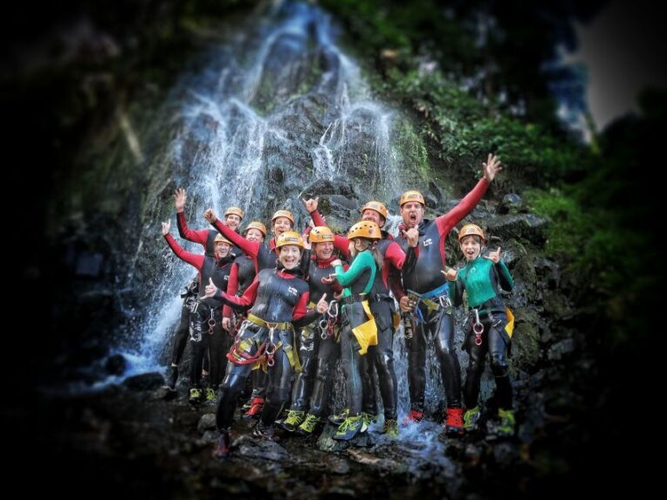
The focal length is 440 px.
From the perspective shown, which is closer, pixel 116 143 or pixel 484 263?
pixel 484 263

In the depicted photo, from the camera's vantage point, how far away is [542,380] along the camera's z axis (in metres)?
6.34

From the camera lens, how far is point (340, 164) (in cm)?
888

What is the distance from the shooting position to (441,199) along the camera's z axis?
27.1ft

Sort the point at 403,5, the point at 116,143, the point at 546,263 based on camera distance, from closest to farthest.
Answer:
the point at 546,263 → the point at 116,143 → the point at 403,5

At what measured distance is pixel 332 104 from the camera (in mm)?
10160

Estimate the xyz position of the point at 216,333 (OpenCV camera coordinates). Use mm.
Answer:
(-2022, 1443, 7533)

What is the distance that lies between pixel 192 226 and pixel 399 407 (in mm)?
5277

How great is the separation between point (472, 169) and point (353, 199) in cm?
247

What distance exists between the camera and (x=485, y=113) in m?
10.9

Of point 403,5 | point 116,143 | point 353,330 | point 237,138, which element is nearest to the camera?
point 353,330

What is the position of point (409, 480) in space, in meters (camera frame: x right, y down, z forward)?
(0.94, 2.85, 5.42)

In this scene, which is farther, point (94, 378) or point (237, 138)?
point (237, 138)

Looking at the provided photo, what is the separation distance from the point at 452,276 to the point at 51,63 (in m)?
16.1

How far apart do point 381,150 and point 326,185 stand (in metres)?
1.38

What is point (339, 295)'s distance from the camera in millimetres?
6610

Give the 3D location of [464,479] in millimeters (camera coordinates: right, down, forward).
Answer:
(1576, 2753, 5242)

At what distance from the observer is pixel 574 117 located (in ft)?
49.6

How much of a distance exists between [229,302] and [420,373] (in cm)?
306

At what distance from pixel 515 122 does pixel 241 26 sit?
1335cm

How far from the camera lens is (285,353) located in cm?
629

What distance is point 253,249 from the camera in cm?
728

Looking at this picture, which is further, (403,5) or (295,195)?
(403,5)
